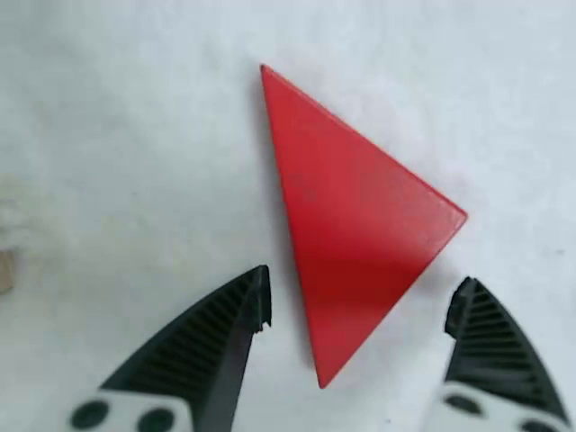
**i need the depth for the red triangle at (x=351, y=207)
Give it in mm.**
110 mm, roughly.

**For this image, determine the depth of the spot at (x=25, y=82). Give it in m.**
Depth: 0.112 m.

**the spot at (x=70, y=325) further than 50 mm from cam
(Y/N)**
Y

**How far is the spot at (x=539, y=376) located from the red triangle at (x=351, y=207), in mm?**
57 mm or so.

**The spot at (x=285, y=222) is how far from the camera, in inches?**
Roughly 4.7 in from the viewpoint.

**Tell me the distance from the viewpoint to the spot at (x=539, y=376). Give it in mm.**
It's 83 mm away.

